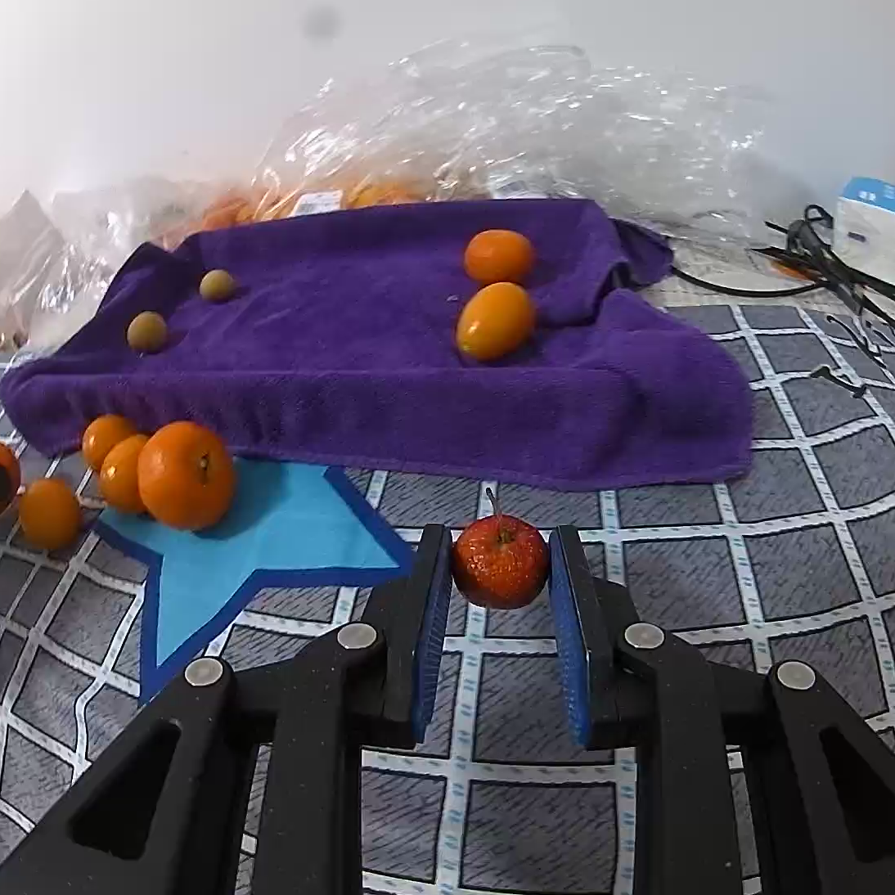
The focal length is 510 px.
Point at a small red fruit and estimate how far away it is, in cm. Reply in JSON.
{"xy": [501, 558], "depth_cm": 10.9}
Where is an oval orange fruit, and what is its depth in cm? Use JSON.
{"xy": [187, 474], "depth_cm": 15.6}
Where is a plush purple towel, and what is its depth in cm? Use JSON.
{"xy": [315, 318], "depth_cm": 27.8}
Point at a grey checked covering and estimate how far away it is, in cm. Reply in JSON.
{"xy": [888, 547], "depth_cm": 13.4}
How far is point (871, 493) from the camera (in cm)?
15.2
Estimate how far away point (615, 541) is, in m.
0.159
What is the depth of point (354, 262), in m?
0.337
